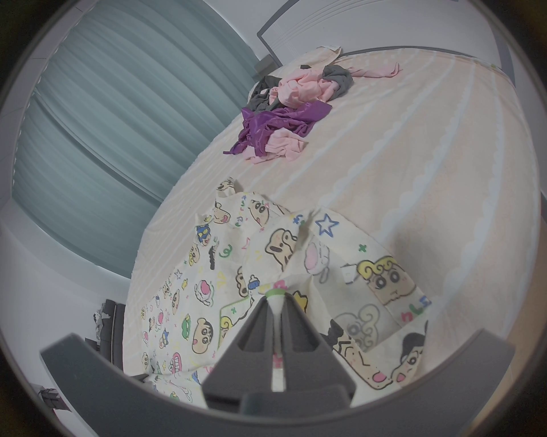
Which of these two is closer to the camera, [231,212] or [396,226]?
[396,226]

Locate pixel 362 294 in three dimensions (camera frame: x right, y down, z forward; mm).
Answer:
(74, 62, 103)

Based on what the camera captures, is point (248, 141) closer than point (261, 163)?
No

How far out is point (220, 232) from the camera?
9.27 inches

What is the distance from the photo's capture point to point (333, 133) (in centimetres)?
23.2

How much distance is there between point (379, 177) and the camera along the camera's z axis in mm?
145

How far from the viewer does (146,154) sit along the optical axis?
41.41 inches

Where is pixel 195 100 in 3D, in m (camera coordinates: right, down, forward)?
(-0.696, -1.056, 0.993)

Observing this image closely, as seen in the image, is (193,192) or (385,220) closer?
(385,220)

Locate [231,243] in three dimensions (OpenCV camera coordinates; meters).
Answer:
(-0.063, 0.038, 0.218)

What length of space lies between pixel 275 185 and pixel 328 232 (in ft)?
0.462

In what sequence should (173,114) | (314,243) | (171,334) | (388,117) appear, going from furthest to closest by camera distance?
(173,114) > (171,334) > (388,117) > (314,243)

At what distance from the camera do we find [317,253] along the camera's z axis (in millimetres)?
146

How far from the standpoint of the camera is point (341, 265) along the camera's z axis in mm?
123

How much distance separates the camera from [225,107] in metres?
1.144

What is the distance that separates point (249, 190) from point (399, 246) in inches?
9.90

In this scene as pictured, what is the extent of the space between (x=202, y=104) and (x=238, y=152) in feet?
3.752

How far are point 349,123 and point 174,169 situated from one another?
1.555 metres

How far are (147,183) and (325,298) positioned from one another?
1756 mm

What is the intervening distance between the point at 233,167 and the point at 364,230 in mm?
382

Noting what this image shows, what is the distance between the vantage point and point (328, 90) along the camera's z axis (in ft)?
0.904

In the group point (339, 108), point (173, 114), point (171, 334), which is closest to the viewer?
point (171, 334)

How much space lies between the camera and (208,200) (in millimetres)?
397
